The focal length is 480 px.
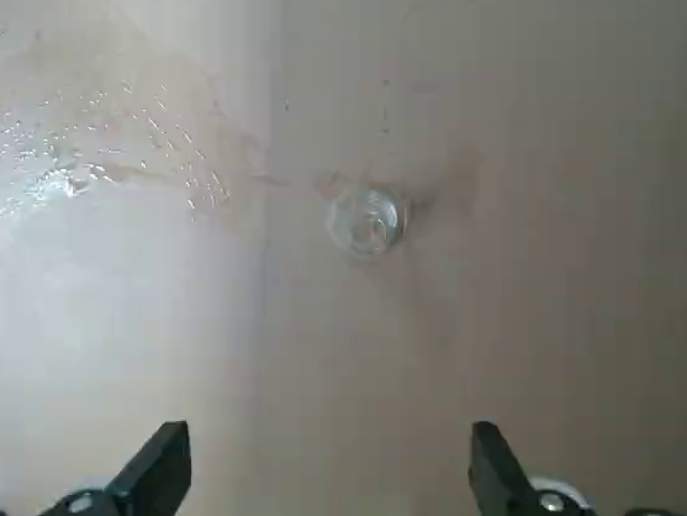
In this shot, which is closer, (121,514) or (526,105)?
(121,514)

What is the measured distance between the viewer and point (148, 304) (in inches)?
24.07

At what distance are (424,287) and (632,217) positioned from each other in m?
0.278

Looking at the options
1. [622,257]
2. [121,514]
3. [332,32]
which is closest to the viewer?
[121,514]

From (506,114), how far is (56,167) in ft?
1.793

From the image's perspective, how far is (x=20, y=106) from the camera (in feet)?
1.874

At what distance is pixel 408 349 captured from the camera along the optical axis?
62.1cm

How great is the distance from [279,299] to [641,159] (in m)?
0.487

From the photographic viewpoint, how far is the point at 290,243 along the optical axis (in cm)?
59.8

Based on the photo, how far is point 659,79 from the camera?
1.846 ft

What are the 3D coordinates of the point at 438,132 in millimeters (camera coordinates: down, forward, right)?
(-152, 575, 115)

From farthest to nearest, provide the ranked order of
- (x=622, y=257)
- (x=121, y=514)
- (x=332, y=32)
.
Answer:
(x=622, y=257), (x=332, y=32), (x=121, y=514)

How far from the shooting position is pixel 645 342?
2.029 feet

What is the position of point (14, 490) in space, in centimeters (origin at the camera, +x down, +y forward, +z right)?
(31.3, 65.3, -44.2)

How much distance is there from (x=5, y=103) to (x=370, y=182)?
438mm

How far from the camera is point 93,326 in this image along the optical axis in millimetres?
616

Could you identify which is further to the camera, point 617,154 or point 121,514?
point 617,154

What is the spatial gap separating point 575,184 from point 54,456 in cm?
76.5

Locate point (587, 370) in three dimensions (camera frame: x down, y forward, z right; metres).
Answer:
(0.152, 0.626, 0.328)

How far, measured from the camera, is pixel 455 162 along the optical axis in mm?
581

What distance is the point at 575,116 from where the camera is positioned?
1.872 ft

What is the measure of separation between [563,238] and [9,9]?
2.321 ft
